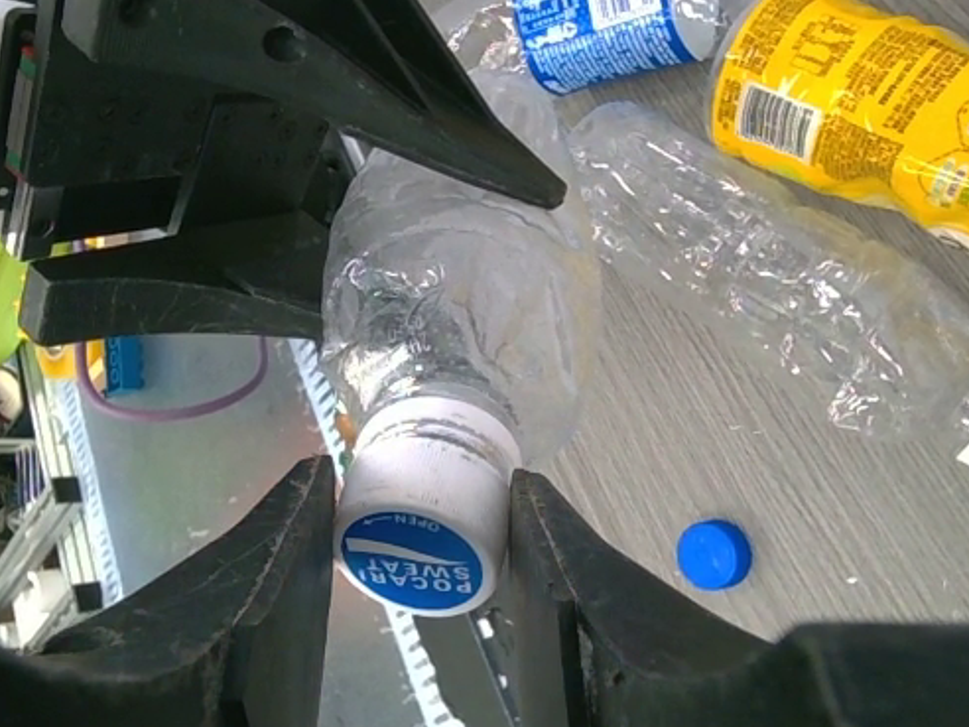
Q: If a photographer sorted just the white cap seen at (426,491) and the yellow bottle seen at (861,105) into near and far layers, would the yellow bottle seen at (861,105) go in the background or the foreground?
A: the background
Q: To drag the yellow bottle seen at (861,105) away from the white cap seen at (426,491), should I pull it rightward in the picture?
A: yes
Q: If the yellow bottle seen at (861,105) were knocked directly away from the white cap seen at (426,491), would it slide toward the left or right edge of the picture?
A: right
Q: In a depth map where nearer surfaces are rendered brighter, which of the yellow bottle seen at (861,105) or the white cap seen at (426,491) would appear darker?
A: the yellow bottle
